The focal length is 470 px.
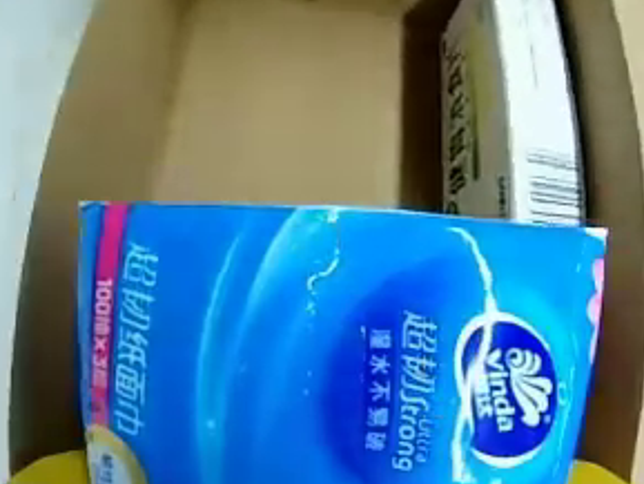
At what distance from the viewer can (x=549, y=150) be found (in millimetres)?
134

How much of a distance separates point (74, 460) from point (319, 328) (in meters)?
0.069

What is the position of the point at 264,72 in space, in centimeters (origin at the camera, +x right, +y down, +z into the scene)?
(-2.5, -7.5, 19.7)

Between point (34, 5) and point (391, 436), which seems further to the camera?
point (34, 5)

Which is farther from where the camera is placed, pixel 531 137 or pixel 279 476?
pixel 531 137

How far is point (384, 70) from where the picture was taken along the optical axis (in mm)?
205

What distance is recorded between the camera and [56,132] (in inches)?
3.79

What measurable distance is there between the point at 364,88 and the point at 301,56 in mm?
31

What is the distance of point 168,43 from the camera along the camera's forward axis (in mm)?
165

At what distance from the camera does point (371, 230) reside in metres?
0.067

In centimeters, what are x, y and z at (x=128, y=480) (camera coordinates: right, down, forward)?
(-3.0, 3.8, 6.3)

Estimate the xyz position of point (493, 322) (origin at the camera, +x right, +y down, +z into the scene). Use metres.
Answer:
(0.025, 0.012, 0.065)

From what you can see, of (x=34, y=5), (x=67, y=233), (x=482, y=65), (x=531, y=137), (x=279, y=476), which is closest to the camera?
(x=279, y=476)

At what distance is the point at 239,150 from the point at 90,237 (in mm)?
125

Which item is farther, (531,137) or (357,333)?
(531,137)

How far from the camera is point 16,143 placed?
0.597 feet

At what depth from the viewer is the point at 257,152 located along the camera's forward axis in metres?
0.190

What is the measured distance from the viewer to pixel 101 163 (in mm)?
125

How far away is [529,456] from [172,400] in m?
0.055

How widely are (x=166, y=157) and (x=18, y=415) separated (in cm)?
12.5

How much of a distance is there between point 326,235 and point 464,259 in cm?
2.1

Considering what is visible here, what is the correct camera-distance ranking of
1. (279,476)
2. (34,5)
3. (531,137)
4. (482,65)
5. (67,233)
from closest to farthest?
1. (279,476)
2. (67,233)
3. (531,137)
4. (482,65)
5. (34,5)

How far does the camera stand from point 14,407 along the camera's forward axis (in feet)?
0.275
